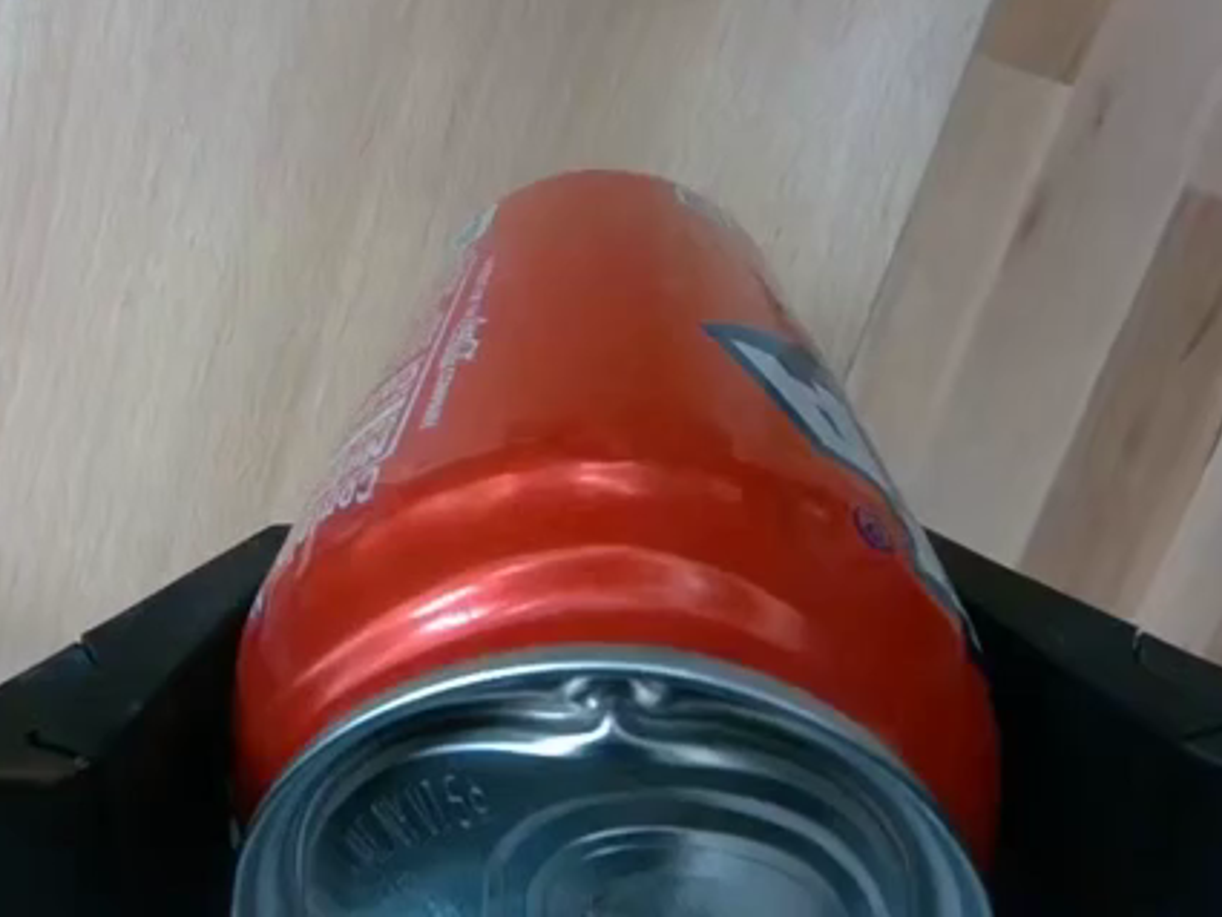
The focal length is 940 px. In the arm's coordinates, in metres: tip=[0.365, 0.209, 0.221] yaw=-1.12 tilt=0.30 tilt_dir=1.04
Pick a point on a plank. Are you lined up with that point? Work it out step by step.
Plank: pixel (263, 225)
Where the gripper would land: (581, 569)
Error right in the picture ≈ -0.072 m
Error up in the picture ≈ 0.048 m
Picture right, in the arm's axes = (cos(yaw), sin(yaw)) = (cos(-1.12), sin(-1.12)) = (0.436, -0.900)
Picture up, in the arm's axes = (-sin(yaw), cos(yaw)) = (0.900, 0.436)
Move = error right × picture right + error up × picture up = -0.072 × (0.436, -0.900) + 0.048 × (0.900, 0.436) = (0.012, 0.086) m
New position = tip + move = (0.365, 0.209) + (0.012, 0.086) = (0.377, 0.295) m
Length of the move = √(0.012² + 0.086²) = 0.087 m
Lined up (within 0.02 m)? 0.087 ≥ 0.02, so no
